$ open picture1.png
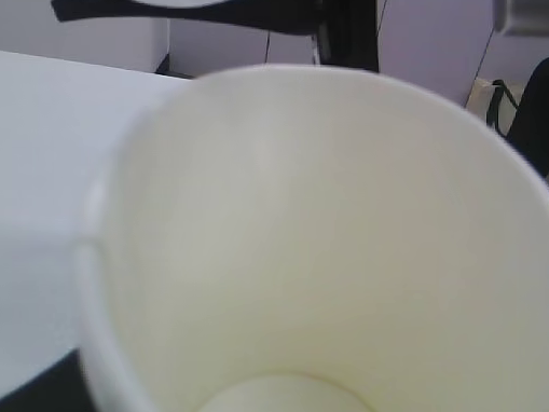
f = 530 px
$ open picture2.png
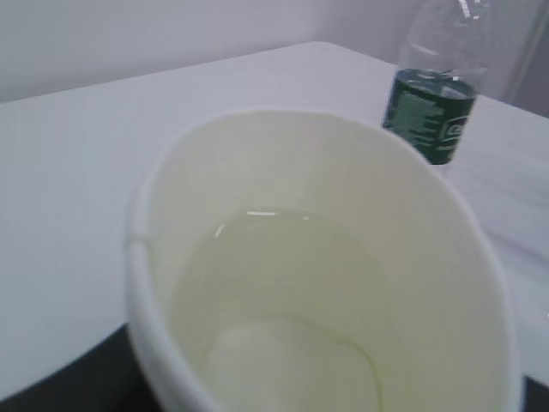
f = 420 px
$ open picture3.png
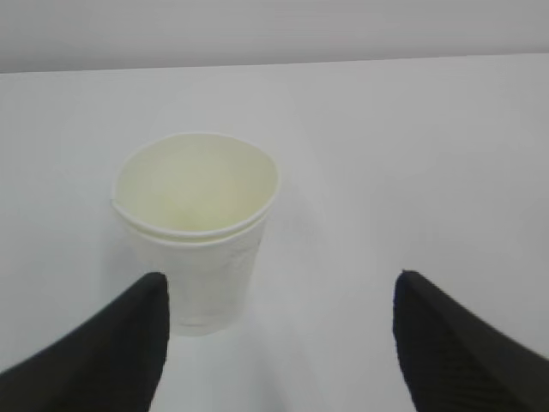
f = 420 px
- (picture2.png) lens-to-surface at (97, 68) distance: 17.3 inches
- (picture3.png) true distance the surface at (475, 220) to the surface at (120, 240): 9.7 inches
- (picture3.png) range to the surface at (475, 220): 12.2 inches
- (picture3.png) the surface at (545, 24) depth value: 23.6 inches
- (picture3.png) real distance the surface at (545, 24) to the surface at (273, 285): 23.4 inches
